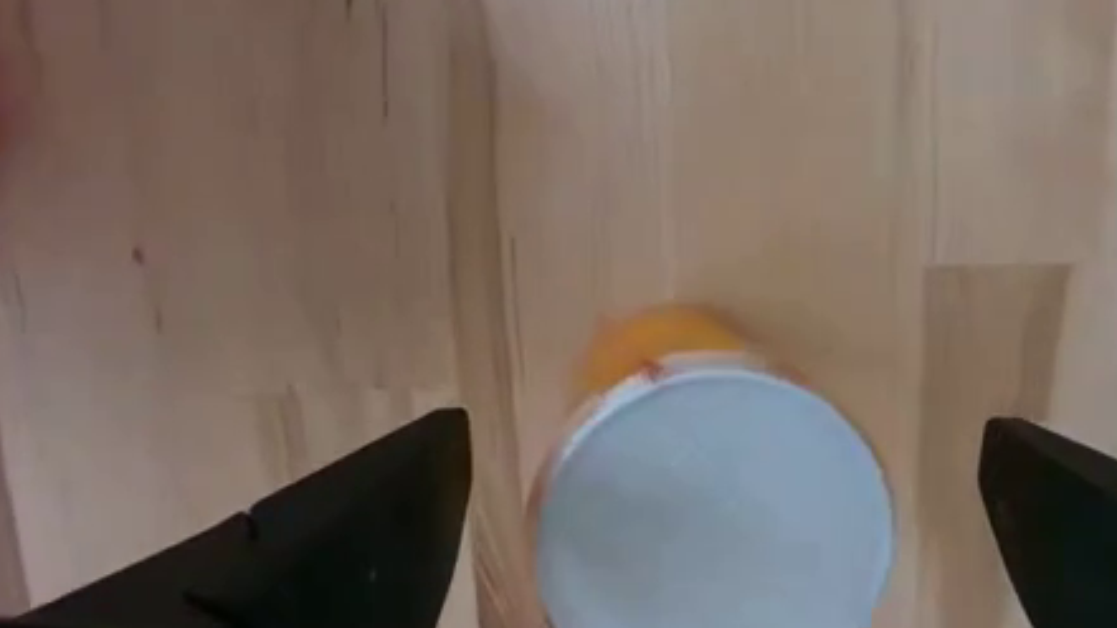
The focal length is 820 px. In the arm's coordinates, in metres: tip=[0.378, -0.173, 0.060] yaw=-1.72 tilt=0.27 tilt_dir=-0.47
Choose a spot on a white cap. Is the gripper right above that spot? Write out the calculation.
White cap: pixel (713, 535)
Going straight down, the gripper lands at: (739, 459)
Gap right in the image ≈ -0.004 m
Gap up in the image ≈ -0.007 m
Image right, in the arm's axes = (cos(yaw), sin(yaw)) = (cos(-1.72), sin(-1.72)) = (-0.149, -0.989)
Image up, in the arm's axes = (-sin(yaw), cos(yaw)) = (0.989, -0.149)
Move = gap right × image right + gap up × image up = -0.004 × (-0.149, -0.989) + (-0.007) × (0.989, -0.149) = (-0.006, 0.005) m
Target = tip + move = (0.378, -0.173) + (-0.006, 0.005) = (0.372, -0.168) m
Length of the move = √((-0.006)² + 0.005²) = 0.008 m
Lined up (within 0.02 m)? 0.008 < 0.02, so yes
